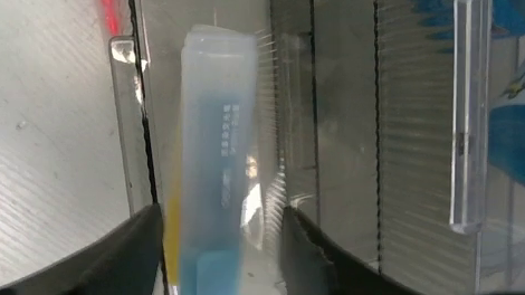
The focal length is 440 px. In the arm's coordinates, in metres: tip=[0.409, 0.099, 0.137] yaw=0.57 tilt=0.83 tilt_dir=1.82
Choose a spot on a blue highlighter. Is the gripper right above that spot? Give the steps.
Blue highlighter: pixel (215, 116)
Going straight down, the gripper lands at: (200, 201)
Gap right in the image ≈ 0.005 m
Gap up in the image ≈ 0.034 m
Image right, in the arm's axes = (cos(yaw), sin(yaw)) = (cos(0.57), sin(0.57)) = (0.842, 0.540)
Image up, in the arm's axes = (-sin(yaw), cos(yaw)) = (-0.540, 0.842)
Move = gap right × image right + gap up × image up = 0.005 × (0.842, 0.540) + 0.034 × (-0.540, 0.842) = (-0.014, 0.031) m
Goal = tip + move = (0.409, 0.099) + (-0.014, 0.031) = (0.395, 0.130) m
Length of the move = √((-0.014)² + 0.031²) = 0.034 m
Lined up (within 0.02 m)? 0.034 ≥ 0.02, so no
